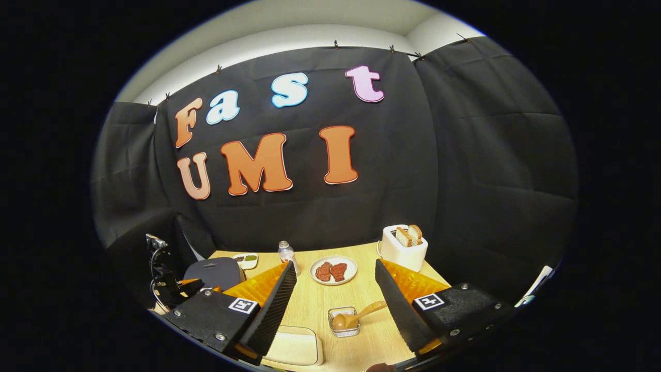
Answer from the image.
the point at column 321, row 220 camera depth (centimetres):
82.8
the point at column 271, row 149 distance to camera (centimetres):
72.4
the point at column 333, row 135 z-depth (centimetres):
73.7
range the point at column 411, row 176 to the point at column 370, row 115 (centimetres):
41.8
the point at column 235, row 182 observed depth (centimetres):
74.8
